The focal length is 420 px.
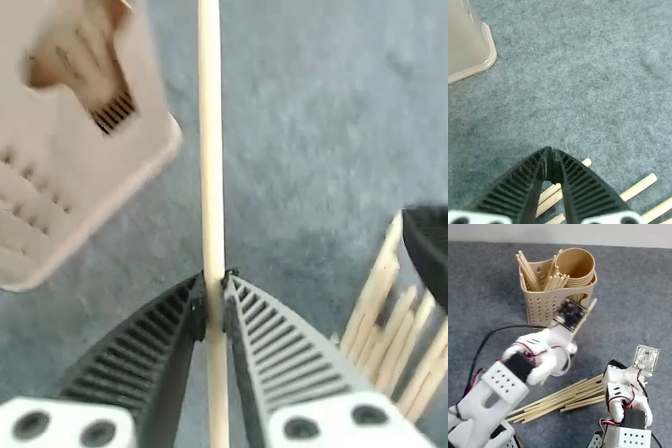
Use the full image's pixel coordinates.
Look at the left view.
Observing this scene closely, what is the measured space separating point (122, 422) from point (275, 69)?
0.256 meters

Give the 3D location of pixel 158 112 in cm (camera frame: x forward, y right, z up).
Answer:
(22.4, -3.4, 5.9)

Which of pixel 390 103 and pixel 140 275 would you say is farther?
pixel 390 103

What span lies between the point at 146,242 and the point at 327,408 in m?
0.188

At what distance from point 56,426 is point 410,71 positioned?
291 mm

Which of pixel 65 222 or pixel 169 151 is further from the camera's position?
pixel 169 151

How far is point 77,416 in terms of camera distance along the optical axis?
2.88 inches

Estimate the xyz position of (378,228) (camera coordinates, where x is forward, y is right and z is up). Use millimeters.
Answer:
(249, 91, -2)

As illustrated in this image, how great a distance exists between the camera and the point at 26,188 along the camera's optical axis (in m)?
0.184

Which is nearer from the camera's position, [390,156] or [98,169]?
[98,169]

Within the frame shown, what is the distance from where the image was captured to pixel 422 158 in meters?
0.262

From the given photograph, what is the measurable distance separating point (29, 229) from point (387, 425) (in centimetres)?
18.6

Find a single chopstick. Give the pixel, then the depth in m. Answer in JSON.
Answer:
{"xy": [209, 140], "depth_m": 0.130}

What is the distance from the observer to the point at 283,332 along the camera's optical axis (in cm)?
9.9

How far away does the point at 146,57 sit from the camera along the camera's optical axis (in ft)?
0.600

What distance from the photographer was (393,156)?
10.34 inches

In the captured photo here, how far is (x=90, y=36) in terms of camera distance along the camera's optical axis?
0.153 metres

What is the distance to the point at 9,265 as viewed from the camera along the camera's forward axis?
0.217 metres
